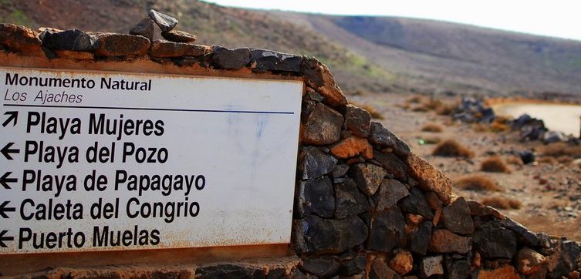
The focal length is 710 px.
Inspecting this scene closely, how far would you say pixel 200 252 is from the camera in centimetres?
549

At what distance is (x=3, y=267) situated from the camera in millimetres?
4914

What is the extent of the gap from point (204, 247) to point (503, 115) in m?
28.0

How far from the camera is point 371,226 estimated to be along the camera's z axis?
604 centimetres

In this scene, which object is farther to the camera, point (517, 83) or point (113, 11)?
point (517, 83)

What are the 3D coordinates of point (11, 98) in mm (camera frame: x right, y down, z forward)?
(-1891, -280, 4836)

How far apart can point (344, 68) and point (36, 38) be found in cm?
4303

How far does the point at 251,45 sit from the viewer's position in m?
38.2

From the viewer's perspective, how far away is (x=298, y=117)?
569cm

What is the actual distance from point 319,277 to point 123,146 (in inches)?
76.5

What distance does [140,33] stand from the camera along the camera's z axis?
5398mm

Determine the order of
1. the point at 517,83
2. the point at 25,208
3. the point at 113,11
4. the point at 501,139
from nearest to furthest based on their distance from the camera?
1. the point at 25,208
2. the point at 501,139
3. the point at 113,11
4. the point at 517,83

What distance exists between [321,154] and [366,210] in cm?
64

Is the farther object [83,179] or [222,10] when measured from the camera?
[222,10]

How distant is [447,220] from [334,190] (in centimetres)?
118

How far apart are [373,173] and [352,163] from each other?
0.20 m

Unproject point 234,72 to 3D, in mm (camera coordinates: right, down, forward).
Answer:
(-443, -525, 5602)

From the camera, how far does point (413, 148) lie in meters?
19.6

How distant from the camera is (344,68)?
47469 millimetres

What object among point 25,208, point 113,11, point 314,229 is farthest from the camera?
point 113,11

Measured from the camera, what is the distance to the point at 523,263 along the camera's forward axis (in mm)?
6656

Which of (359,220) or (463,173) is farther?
(463,173)

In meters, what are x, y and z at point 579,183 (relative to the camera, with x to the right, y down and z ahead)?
(5.66, 0.87, 13.98)
